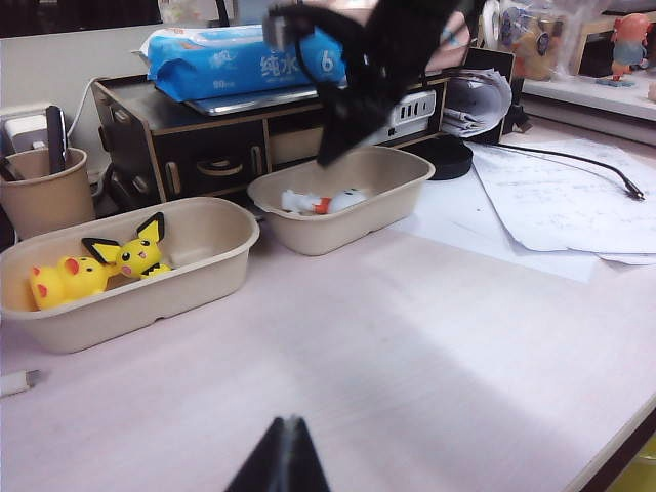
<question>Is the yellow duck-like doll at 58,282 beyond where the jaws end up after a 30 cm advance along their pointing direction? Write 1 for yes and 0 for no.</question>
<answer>0</answer>
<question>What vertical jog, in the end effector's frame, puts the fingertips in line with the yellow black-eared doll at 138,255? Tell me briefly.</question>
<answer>You'd move 9.9 cm down.</answer>
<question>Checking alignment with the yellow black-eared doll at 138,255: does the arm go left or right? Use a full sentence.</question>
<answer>In the photo, the yellow black-eared doll at 138,255 is found to the left of the gripper.</answer>
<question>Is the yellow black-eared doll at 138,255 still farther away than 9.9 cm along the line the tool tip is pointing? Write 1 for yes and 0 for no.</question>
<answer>1</answer>
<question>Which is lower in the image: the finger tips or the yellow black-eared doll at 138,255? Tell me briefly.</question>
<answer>In the image, the finger tips appear lower than the yellow black-eared doll at 138,255.</answer>
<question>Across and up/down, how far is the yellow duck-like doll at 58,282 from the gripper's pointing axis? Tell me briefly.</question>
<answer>Move 19.1 cm to the left and 10.5 cm down.</answer>
